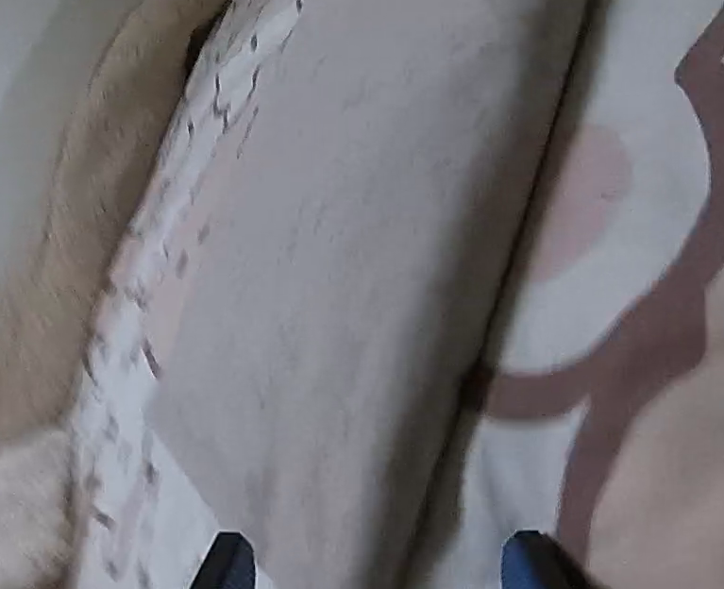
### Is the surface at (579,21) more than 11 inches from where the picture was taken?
No.

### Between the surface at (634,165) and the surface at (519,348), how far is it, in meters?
0.049 meters.

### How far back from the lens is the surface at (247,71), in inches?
22.8 inches.

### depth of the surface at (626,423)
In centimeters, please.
9.4 centimeters.

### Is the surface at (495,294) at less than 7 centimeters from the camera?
No.

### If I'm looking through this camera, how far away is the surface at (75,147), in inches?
39.3 inches.

